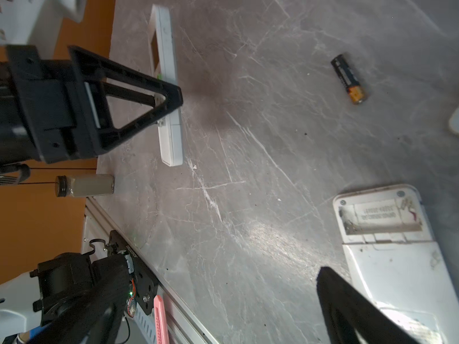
[request] The black battery @ (x=348, y=79) — how much sideways and how much up or down to line up in inches?
[reply] Right: 4.3 inches / up: 3.0 inches
[request] Robot, how far forward along the gripper's pointing direction is the black battery @ (x=348, y=79) from your fingertips in inches?
[reply] Approximately 4.4 inches
